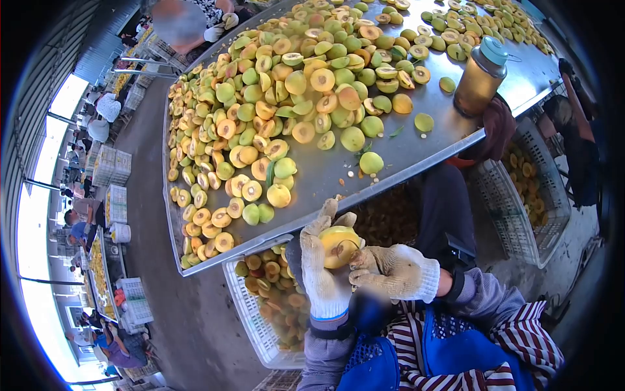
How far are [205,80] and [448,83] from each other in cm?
88.9

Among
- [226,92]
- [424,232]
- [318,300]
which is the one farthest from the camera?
[226,92]

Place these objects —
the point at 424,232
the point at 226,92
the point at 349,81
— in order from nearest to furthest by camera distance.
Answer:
the point at 424,232 < the point at 349,81 < the point at 226,92

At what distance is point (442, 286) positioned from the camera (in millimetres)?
196

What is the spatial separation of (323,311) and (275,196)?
1.051 feet

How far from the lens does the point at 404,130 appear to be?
0.46 metres

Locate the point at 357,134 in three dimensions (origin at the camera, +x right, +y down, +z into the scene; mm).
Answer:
(123, -145, 467)

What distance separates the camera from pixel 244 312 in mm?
692

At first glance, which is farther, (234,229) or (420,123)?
(234,229)

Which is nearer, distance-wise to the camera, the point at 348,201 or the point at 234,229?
the point at 348,201

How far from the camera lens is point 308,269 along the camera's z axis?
8.97 inches

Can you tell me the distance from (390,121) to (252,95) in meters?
0.40

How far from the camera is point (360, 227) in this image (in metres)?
0.72

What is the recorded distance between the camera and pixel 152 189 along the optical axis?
4.934 feet

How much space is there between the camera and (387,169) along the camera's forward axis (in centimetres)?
45.9

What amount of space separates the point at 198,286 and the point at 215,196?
0.89 metres

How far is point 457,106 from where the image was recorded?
1.302 feet

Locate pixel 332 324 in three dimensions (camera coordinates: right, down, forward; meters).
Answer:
(0.038, 0.196, 0.252)

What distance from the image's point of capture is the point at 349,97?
0.43 meters

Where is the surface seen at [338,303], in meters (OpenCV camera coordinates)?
(0.043, 0.153, 0.246)

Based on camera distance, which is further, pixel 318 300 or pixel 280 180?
pixel 280 180

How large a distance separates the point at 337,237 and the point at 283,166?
304 millimetres

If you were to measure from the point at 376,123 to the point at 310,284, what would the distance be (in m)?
0.41
